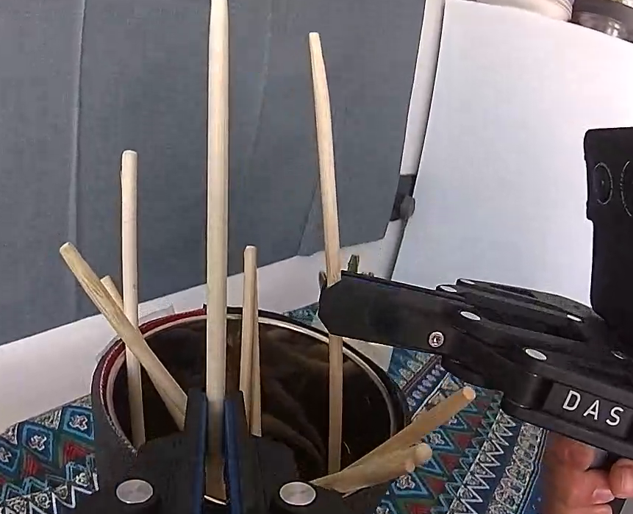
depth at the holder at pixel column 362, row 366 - 17 cm
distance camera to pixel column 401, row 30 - 67 cm
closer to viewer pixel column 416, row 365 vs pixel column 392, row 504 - pixel column 392, row 504
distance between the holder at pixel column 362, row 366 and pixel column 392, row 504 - 19 cm
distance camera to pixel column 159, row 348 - 16 cm
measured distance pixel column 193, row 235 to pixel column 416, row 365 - 28 cm
